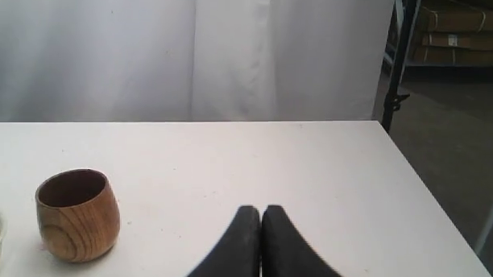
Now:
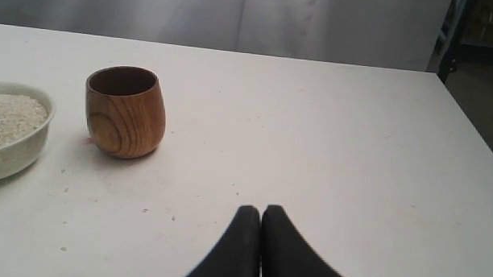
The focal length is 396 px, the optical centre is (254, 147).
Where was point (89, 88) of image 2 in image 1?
[39, 202]
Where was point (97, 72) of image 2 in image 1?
[46, 182]
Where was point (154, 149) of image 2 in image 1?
[111, 247]
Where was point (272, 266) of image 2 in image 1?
on the gripper
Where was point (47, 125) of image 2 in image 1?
[0, 242]
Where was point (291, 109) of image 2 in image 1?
[245, 179]
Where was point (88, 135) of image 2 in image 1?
[42, 243]
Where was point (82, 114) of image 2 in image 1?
[36, 218]
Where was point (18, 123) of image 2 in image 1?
out of view
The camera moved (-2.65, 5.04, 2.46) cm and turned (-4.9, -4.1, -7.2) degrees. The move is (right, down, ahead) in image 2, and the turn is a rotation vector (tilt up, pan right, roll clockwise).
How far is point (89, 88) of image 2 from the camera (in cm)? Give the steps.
In image 1: (39, 202)
Lens distortion: small
Without the rotation = (39, 202) rotated by (4.9, 4.1, 7.2) degrees = (72, 142)
Disparity in y = 142 − 88 = 54 px
Pixels from centre = 142 − 147 = -5 px
Depth = (focal length × move down − pixels from centre × move ahead) ÷ disparity = (396 × 5.04 − (-5) × 2.46) ÷ 54 = (1995.84 − (-12.3)) ÷ 54 = 2008.14 ÷ 54 = 37.2 cm
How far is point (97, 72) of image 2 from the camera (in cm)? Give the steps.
In image 1: (46, 182)
Lens distortion: small
Without the rotation = (46, 182) rotated by (4.9, 4.1, 7.2) degrees = (81, 124)
Disparity in y = 124 − 72 = 52 px
Pixels from centre = 124 − 147 = -23 px
Depth = (focal length × move down − pixels from centre × move ahead) ÷ disparity = (396 × 5.04 − (-23) × 2.46) ÷ 52 = (1995.84 − (-56.58)) ÷ 52 = 2052.42 ÷ 52 = 39.5 cm
